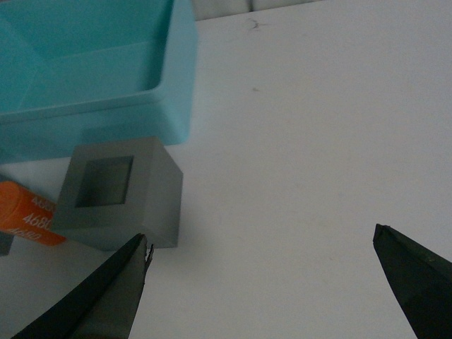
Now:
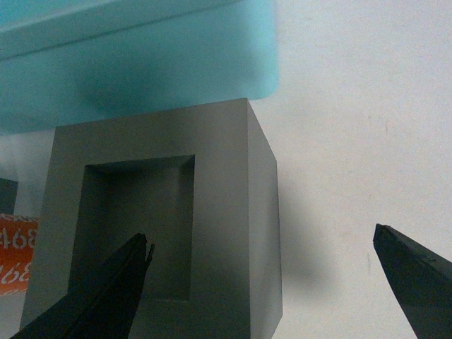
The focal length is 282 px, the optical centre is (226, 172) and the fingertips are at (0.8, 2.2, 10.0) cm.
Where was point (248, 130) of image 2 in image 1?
[153, 148]
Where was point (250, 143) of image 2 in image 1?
[155, 155]
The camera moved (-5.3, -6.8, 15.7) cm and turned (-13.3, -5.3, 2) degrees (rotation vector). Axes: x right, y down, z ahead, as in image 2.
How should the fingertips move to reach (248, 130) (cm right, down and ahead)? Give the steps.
In image 1: (153, 148)
Lens distortion: small
Corrected for the turn = (153, 148) rotated by (13.3, 5.3, -2) degrees = (176, 83)
Shift in x = 176 − 248 = -72 px
Pixels from centre = 176 − 226 = -50 px
Depth = (focal length × move right − pixels from centre × move ahead) / shift = (282 × (-5.3) − (-50) × 15.7) / (-72) = (-1494.6 − (-785)) / (-72) = -709.6 / (-72) = 9.9 cm
Right of the camera = (x − centre x) × depth / focal length = (248 − 226) × 9.9 / 282 = 0.8 cm
Down from the camera = (y − centre y) × depth / focal length = (130 − 172) × 9.9 / 282 = -1.5 cm
From the fingertips = (right, down, depth) − fingertips = (0.8, -1.5, 9.9) − (0.8, 2.2, 10.0) = (0.0, -3.7, -0.1) cm
Between the fingers? no
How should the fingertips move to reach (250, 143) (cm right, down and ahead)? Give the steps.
In image 1: (155, 155)
Lens distortion: small
Corrected for the turn = (155, 155) rotated by (13.3, 5.3, -2) degrees = (178, 90)
Shift in x = 178 − 250 = -72 px
Pixels from centre = 178 − 226 = -48 px
Depth = (focal length × move right − pixels from centre × move ahead) / shift = (282 × (-5.3) − (-48) × 15.7) / (-72) = (-1494.6 − (-753.6)) / (-72) = -741 / (-72) = 10.3 cm
Right of the camera = (x − centre x) × depth / focal length = (250 − 226) × 10.3 / 282 = 0.9 cm
Down from the camera = (y − centre y) × depth / focal length = (143 − 172) × 10.3 / 282 = -1.1 cm
From the fingertips = (right, down, depth) − fingertips = (0.9, -1.1, 10.3) − (0.8, 2.2, 10.0) = (0.1, -3.3, 0.3) cm
Between the fingers? no
